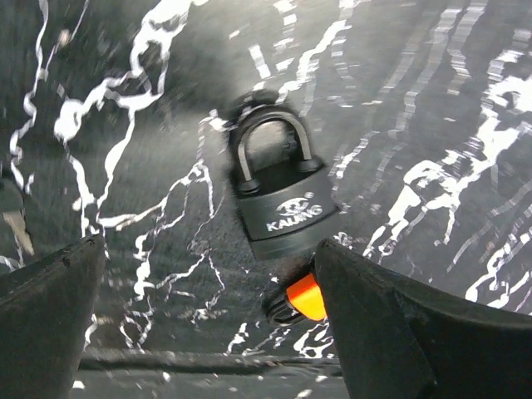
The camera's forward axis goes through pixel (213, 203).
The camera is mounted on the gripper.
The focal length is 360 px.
> I'm trying to figure out where the key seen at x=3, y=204 is compared to the tips of the gripper fingers. Can you give me x, y, z in inches? The axes follow the camera: x right, y down, z forward.
(-4.3, -0.7, 1.5)
> where's the padlock relative to the fingertips? xyz in inches, axes x right, y down, z forward
(1.7, -0.6, 1.9)
